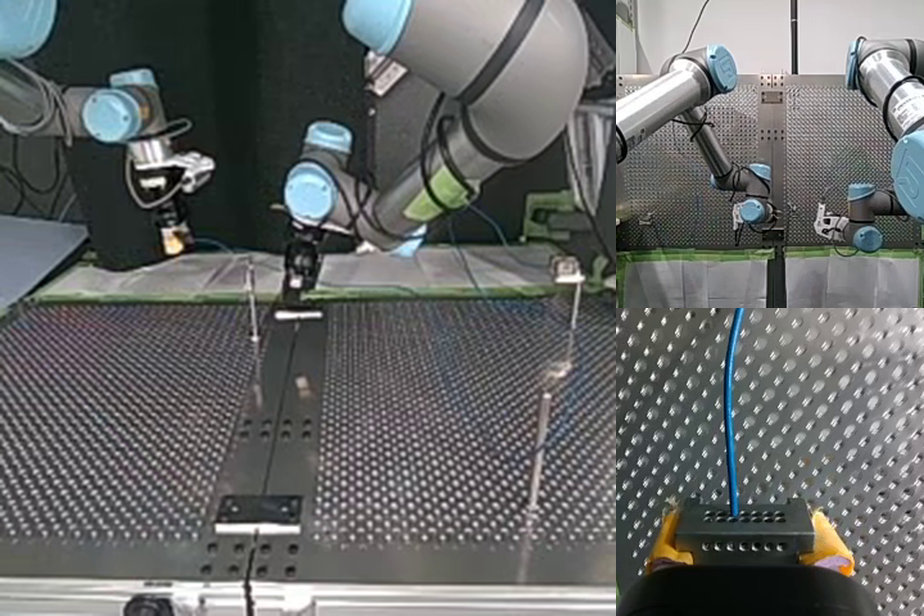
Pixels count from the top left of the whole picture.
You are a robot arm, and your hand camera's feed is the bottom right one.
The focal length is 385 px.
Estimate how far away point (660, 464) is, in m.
0.341
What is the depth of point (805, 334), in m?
0.296
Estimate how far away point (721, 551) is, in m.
0.116
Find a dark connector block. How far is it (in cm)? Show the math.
Location: (744, 546)
Edge pixels: (675, 529), (813, 533)
Span in the image = sqrt((813 - 675)^2 + (533 - 529)^2) = 138 px
Physical span ≈ 4.1 cm
Distance from the camera = focal length * physical span / span in the image = 385 * 4.1 / 138 = 11.4 cm
